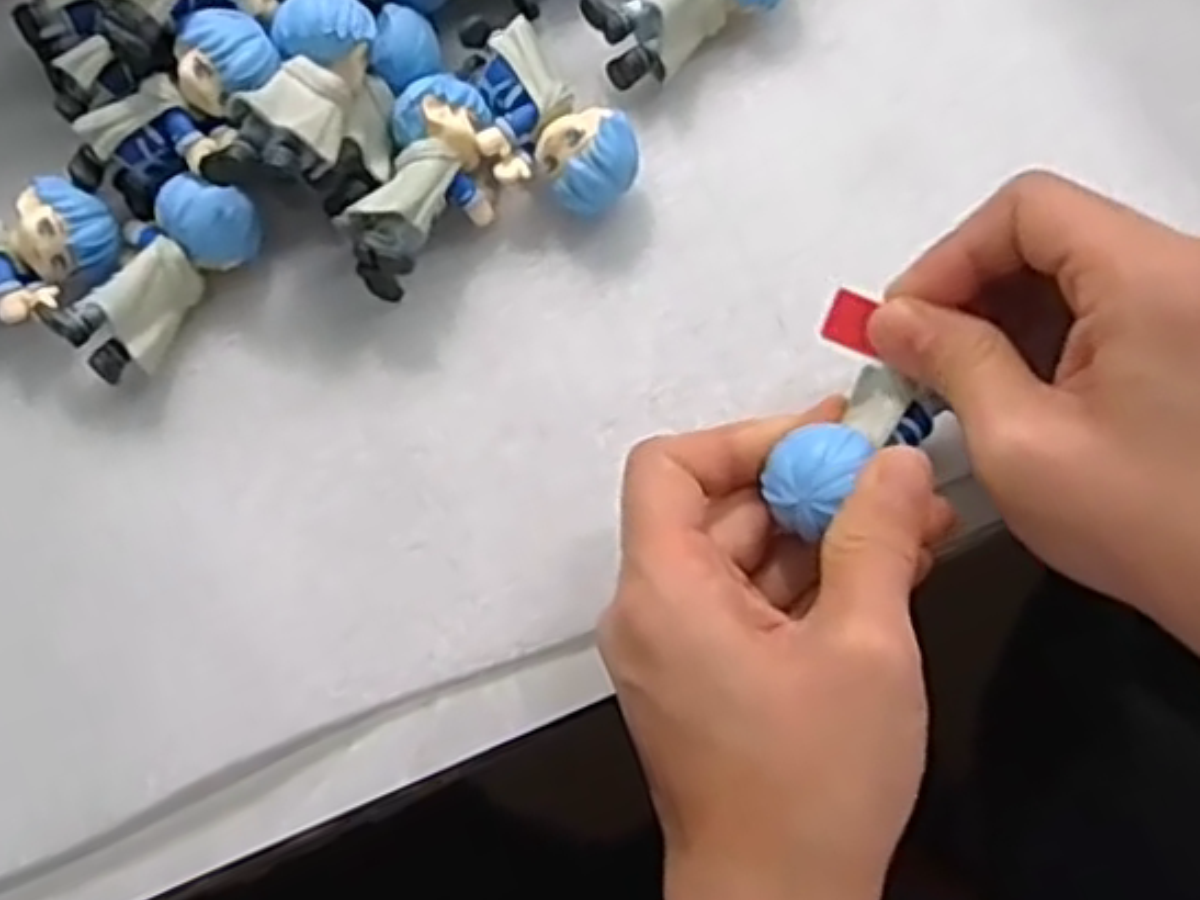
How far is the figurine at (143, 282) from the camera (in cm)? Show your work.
Opposite edges: (248, 196), (88, 363)
Real span: about 6.3 cm
Span in pixels = sqrt((248 - 88)^2 + (363 - 196)^2) = 231 px
Focal length: about 1220 px
Depth = focal length * real span / span in pixels = 1220 * 6.3 / 231 = 33.3 cm
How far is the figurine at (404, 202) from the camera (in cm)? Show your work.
Opposite edges: (478, 89), (373, 295)
Real span: about 6.4 cm
Span in pixels = sqrt((478 - 373)^2 + (295 - 89)^2) = 231 px
Depth = focal length * real span / span in pixels = 1220 * 6.4 / 231 = 33.8 cm
